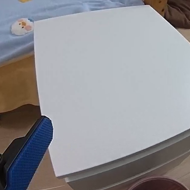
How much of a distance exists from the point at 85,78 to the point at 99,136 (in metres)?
0.11

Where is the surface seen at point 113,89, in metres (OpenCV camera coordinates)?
(0.031, -0.009, 0.312)

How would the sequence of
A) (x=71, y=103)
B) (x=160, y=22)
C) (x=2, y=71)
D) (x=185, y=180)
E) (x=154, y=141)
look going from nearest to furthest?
(x=154, y=141), (x=71, y=103), (x=160, y=22), (x=2, y=71), (x=185, y=180)

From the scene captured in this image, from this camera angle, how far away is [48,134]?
0.11m

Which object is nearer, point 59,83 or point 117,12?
point 59,83

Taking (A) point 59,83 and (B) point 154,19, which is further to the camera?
(B) point 154,19

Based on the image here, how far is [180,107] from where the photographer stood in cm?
28.3

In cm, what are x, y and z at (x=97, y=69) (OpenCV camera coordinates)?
(0.5, -4.7, 34.2)

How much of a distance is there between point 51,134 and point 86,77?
22.2cm

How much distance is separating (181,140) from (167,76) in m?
0.12

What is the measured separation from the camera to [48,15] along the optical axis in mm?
562

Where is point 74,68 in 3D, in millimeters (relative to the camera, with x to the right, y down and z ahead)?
(-38, -49, 345)

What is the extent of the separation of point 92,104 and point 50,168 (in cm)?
53.4

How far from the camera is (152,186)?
1.711 feet

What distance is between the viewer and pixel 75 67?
0.34m

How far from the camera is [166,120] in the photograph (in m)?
0.27

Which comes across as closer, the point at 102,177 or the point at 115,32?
the point at 102,177

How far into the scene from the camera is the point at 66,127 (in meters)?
0.27

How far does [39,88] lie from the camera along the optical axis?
0.32 meters

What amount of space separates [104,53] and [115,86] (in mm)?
88

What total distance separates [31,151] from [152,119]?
0.22m

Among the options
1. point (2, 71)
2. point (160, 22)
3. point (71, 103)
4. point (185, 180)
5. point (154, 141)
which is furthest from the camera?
point (185, 180)

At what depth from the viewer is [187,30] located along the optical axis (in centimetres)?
126.4
